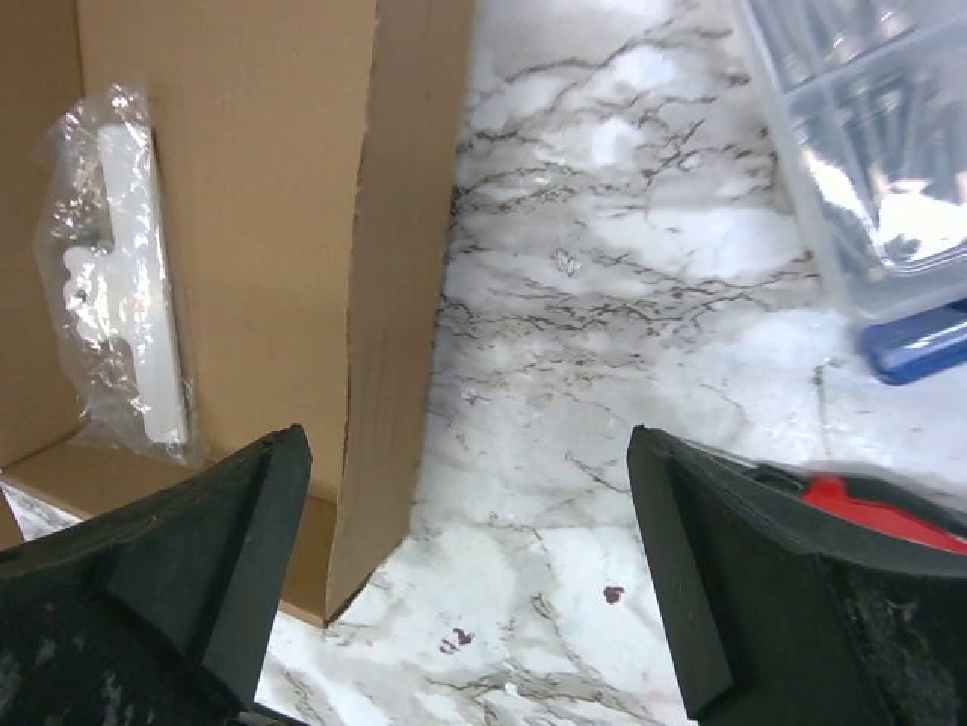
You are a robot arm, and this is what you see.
Operator: Is the gripper lined up with the box @ [307, 114] to within 42 millimetres? Write 1 for yes and 0 for no.
Robot: 0
Operator: Robot, how far forward along the gripper's axis is the box @ [307, 114] from your fingertips? Say it as you would aloud.
Robot: One hundred fifty-five millimetres
